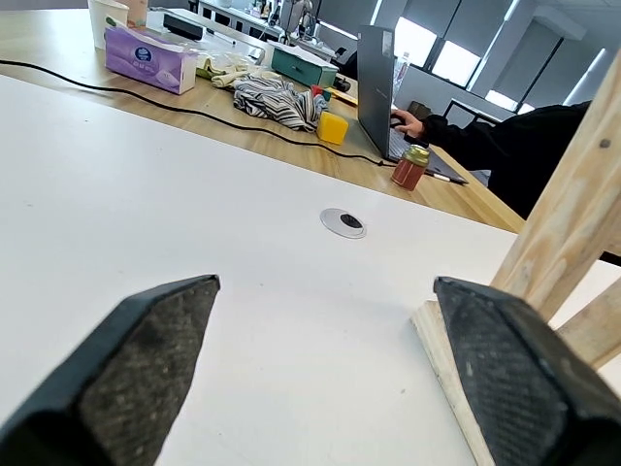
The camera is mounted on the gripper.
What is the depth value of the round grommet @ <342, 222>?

0.341 metres

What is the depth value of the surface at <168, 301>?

0.069 metres

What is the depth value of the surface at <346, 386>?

0.186 metres

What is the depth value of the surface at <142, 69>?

0.485 metres

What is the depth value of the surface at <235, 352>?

0.177 metres

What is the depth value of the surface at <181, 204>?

0.264 metres

